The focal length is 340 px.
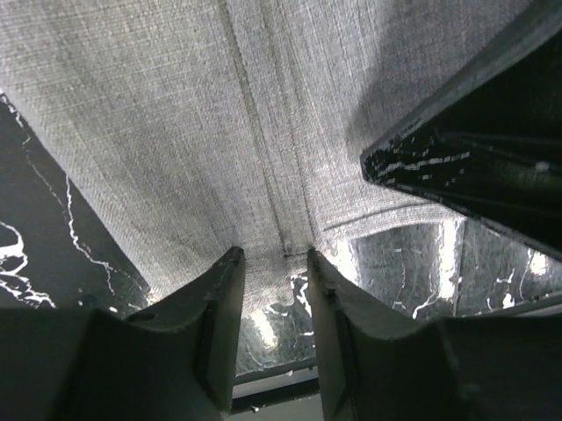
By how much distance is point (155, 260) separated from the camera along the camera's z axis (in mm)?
141

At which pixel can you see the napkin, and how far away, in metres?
(263,132), 0.121 metres

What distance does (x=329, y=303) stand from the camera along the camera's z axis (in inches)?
3.82

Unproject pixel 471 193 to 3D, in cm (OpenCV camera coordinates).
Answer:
(5.3, -0.6, 9.6)

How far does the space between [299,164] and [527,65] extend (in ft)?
0.256

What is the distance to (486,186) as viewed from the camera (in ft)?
0.301

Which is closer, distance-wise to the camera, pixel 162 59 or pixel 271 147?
pixel 162 59

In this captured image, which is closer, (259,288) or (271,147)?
(271,147)

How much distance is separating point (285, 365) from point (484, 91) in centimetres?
19.4

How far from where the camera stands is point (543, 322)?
3.4 centimetres

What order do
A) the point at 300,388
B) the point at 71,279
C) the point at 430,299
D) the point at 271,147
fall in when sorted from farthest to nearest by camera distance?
the point at 300,388 → the point at 430,299 → the point at 71,279 → the point at 271,147

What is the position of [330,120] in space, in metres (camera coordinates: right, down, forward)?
(0.018, -0.034, 0.124)

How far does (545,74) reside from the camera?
66mm

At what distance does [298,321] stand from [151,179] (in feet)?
0.387

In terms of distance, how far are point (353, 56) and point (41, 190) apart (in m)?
0.127

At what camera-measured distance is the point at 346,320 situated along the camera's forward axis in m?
0.078

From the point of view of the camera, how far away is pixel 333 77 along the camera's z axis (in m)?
0.115

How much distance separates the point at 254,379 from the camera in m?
0.223
